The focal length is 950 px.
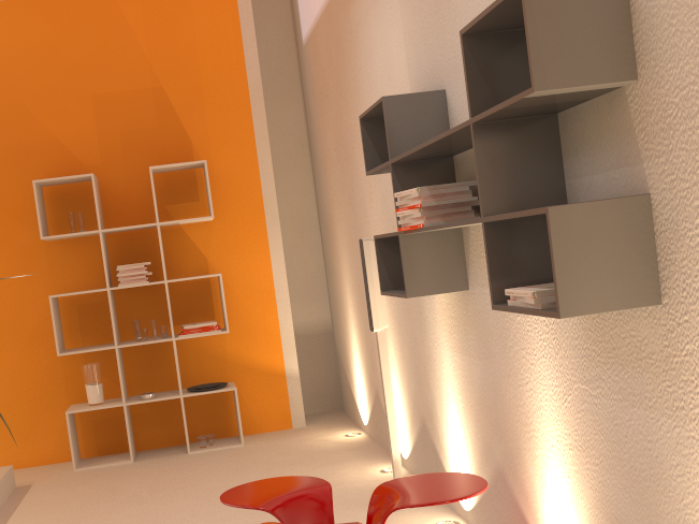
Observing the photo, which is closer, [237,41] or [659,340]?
[659,340]

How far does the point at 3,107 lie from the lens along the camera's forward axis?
6.66 m

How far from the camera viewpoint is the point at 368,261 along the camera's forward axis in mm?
4538

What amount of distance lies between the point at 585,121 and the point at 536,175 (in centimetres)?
22

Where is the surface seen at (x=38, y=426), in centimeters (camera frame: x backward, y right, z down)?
(-668, -224, 119)

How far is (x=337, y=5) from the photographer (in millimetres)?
5646

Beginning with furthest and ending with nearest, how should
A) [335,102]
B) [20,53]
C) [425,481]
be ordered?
1. [20,53]
2. [335,102]
3. [425,481]

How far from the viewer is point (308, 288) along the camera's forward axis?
754 cm

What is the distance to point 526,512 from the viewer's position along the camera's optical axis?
135 inches

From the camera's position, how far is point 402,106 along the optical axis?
3.75m

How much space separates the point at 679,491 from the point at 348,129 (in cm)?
381

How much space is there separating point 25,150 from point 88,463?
226 centimetres

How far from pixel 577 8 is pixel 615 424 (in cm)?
111

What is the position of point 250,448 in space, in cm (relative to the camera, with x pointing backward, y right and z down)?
(-646, -68, 128)

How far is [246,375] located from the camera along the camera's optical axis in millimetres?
6952

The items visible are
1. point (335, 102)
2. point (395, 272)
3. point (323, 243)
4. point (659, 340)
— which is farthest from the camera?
point (323, 243)

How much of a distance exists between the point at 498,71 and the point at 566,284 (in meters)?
0.76

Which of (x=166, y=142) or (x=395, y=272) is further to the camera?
(x=166, y=142)

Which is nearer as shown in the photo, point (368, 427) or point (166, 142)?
point (368, 427)

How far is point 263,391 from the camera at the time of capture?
6.97m

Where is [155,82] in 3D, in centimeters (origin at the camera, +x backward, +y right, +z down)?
(-685, -140, -130)

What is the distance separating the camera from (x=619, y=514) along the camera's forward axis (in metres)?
2.68

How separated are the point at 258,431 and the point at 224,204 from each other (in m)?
1.69
